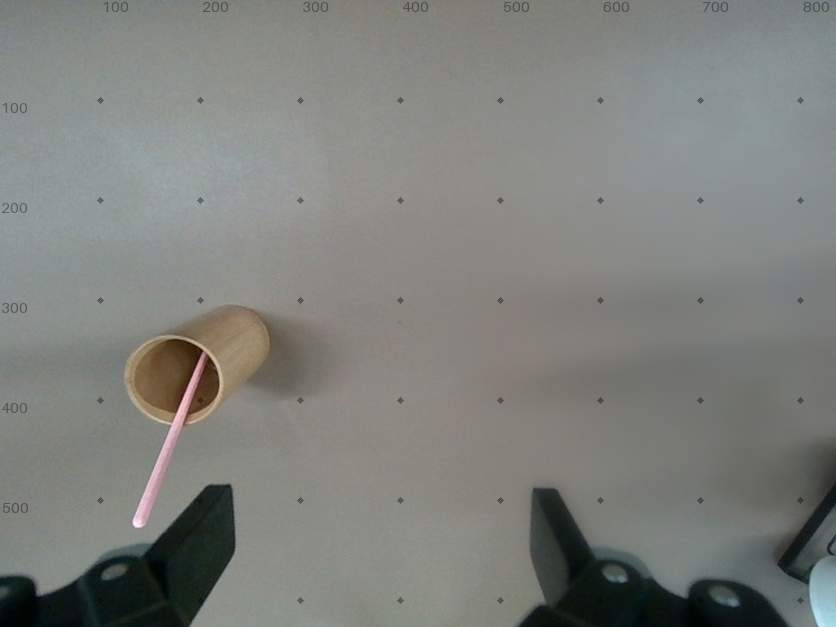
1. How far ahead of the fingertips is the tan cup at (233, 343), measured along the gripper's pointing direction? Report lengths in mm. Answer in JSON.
{"estimate_mm": 294}
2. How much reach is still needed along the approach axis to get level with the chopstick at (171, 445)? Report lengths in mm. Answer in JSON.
{"estimate_mm": 232}
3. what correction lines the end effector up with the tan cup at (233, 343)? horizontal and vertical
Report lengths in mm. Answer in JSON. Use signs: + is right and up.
{"right_mm": -156, "up_mm": 1}
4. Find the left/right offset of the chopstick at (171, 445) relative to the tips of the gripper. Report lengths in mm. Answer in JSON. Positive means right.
{"right_mm": -186}
